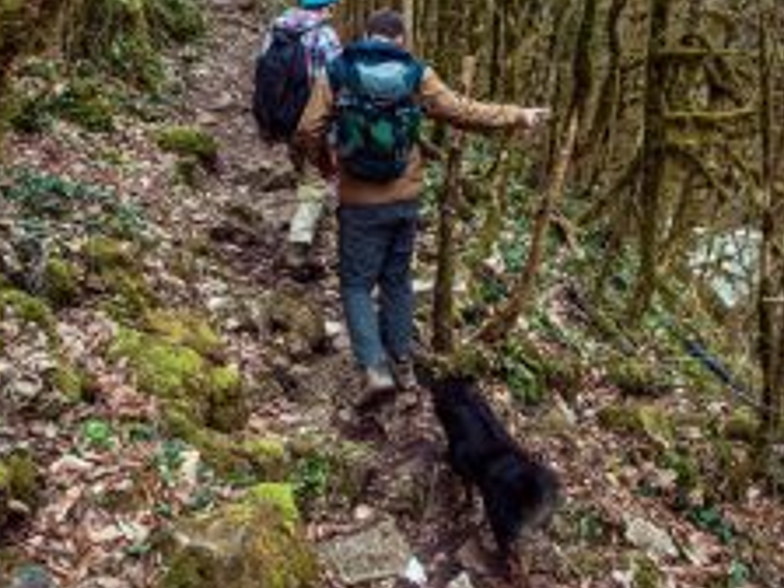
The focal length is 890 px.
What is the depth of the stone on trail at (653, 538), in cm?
602.7
